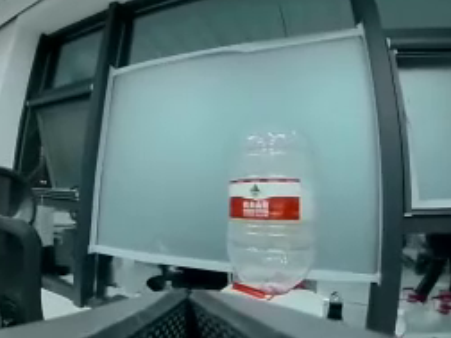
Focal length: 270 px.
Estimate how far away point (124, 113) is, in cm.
167.7
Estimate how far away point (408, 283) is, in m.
0.96
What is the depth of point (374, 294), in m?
0.95
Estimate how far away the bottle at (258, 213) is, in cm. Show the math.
Actual size ~ 20.2 cm
Edges: (229, 213), (312, 213)
Apparent size = 312 - 229 = 83 px
Distance = focal length * actual size / apparent size = 270 * 20.2 / 83 = 65.7 cm
